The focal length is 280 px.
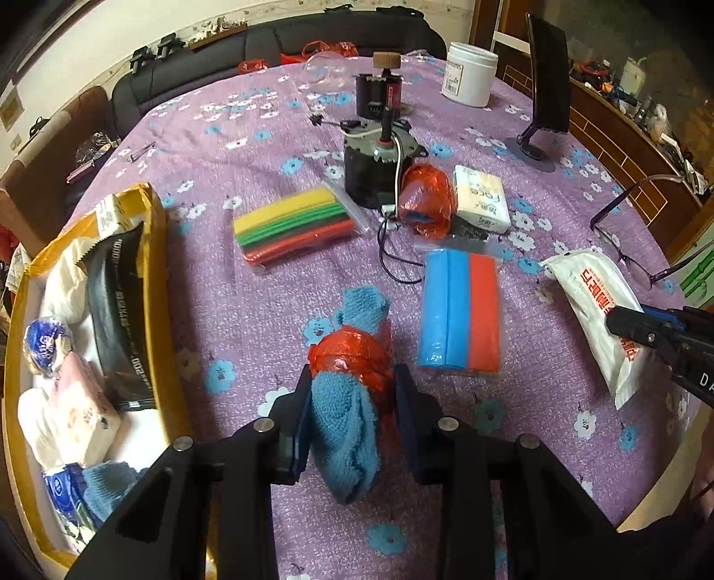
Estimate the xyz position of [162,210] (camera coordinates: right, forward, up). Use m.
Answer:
(-0.183, 0.201, 0.085)

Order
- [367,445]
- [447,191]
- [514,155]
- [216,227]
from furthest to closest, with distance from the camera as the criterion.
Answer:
[514,155], [216,227], [447,191], [367,445]

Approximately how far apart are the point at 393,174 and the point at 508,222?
103mm

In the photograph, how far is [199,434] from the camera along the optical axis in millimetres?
135

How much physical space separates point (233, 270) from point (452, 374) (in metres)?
0.169

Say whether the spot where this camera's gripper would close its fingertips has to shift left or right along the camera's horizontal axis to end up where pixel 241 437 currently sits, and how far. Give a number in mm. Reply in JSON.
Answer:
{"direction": "left", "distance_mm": 34}

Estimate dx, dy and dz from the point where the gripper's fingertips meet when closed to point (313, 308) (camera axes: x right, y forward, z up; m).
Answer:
(-0.027, 0.046, 0.029)

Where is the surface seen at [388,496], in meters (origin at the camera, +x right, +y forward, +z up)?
(0.018, 0.122, -0.109)

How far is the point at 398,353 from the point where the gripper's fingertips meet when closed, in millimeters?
42

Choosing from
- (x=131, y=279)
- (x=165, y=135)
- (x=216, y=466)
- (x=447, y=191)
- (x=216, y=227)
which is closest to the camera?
(x=216, y=466)

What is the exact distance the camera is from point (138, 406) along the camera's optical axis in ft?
0.431

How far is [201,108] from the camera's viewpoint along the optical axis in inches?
14.12

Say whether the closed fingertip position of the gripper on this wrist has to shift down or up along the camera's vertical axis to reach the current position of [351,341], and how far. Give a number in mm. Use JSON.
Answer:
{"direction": "up", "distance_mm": 19}

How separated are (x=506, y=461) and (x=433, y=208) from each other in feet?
0.518

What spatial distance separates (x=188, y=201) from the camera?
22.9cm

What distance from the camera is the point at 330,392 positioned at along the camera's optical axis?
9.3 centimetres

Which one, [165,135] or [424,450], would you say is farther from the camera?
[165,135]

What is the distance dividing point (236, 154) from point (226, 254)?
0.151 meters

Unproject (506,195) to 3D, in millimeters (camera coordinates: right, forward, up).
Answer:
(155, 238, 108)

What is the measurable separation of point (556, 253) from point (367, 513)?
258 mm

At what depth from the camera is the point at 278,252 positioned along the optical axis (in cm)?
18.4

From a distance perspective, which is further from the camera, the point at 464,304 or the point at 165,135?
the point at 165,135

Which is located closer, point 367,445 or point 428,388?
point 367,445

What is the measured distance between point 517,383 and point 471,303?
0.211 ft

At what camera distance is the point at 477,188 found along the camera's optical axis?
0.689 ft

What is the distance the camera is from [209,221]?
21.4 centimetres

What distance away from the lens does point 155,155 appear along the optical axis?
285 mm
